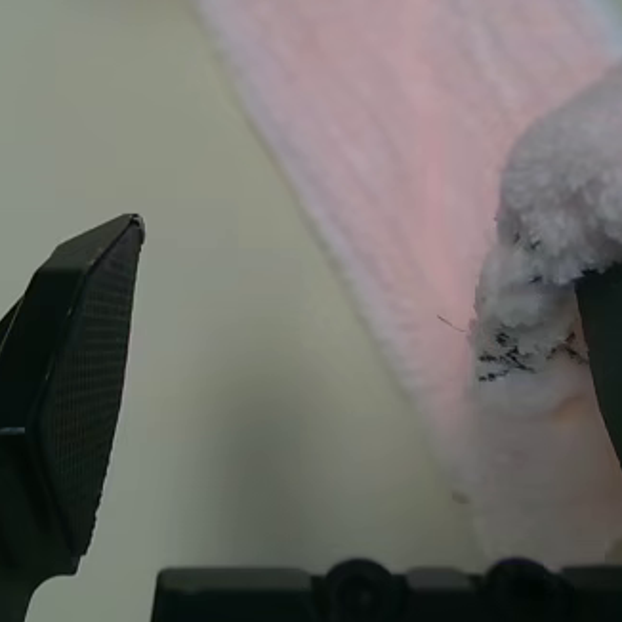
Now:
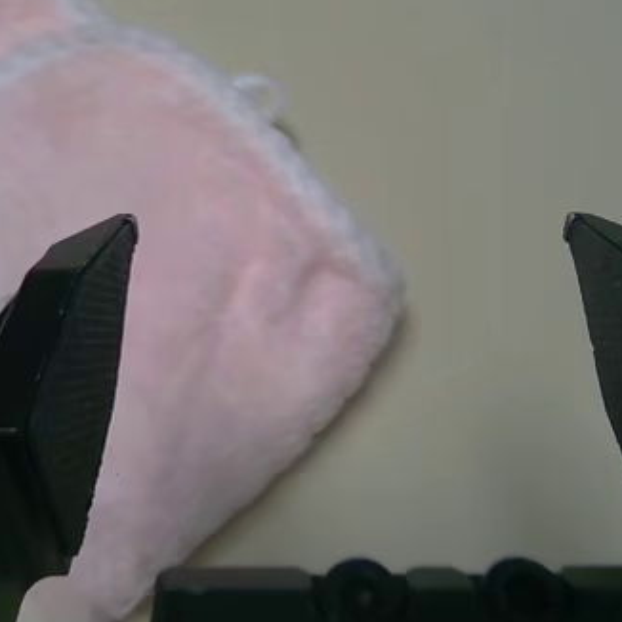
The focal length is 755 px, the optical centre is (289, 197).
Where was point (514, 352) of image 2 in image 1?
out of view
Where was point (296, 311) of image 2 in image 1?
out of view
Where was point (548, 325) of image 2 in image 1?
out of view
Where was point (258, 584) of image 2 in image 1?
on the gripper
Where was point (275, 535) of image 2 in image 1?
out of view
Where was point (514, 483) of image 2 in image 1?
out of view
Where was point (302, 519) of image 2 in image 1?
out of view
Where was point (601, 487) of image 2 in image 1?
out of view
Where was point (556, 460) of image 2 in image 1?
out of view
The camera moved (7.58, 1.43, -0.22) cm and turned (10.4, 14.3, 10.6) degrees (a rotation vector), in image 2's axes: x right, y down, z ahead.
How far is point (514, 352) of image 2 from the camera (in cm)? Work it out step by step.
In image 1: out of view, so can't triangulate
Depth ≈ 23.7 cm
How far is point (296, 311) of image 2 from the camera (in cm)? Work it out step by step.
In image 1: out of view, so can't triangulate
Depth ≈ 21.4 cm
